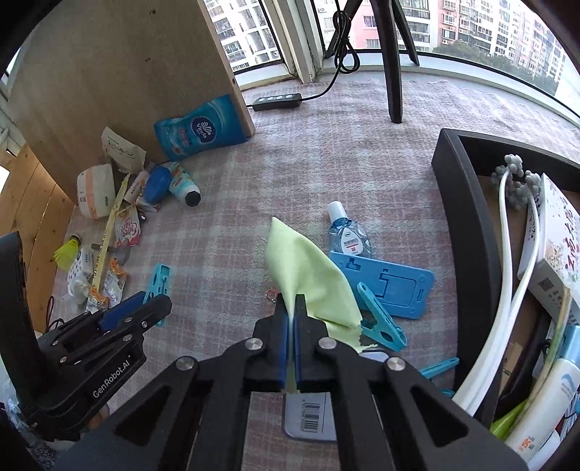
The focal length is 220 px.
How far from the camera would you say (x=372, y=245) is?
6.47 inches

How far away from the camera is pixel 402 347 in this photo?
0.122 meters

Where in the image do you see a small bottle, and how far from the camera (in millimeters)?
(346, 232), 158 millimeters

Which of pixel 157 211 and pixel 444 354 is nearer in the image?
pixel 444 354

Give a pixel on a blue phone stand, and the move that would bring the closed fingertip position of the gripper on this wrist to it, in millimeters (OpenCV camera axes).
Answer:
(392, 286), offset (67, -6, 9)

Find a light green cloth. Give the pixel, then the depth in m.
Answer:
[308, 275], 0.127 m

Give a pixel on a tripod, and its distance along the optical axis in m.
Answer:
(393, 65), 0.157 m

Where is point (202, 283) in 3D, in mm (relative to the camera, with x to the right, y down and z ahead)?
(-81, 39, 192)

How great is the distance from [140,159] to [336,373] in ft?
1.126

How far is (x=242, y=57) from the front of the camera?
27.5cm

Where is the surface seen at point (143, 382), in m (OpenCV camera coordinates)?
(-0.161, 0.154, 0.167)

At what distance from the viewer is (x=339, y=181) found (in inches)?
7.68

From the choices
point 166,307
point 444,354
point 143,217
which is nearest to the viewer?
point 444,354

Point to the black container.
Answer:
(468,225)

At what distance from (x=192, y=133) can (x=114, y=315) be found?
22.2 cm

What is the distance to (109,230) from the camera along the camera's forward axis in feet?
0.816

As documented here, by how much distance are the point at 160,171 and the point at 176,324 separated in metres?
0.188

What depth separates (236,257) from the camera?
192mm

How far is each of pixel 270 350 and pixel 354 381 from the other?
0.034m

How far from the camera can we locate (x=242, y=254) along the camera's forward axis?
192 mm

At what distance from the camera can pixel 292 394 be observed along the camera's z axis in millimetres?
119

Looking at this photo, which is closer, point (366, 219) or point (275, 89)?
point (366, 219)
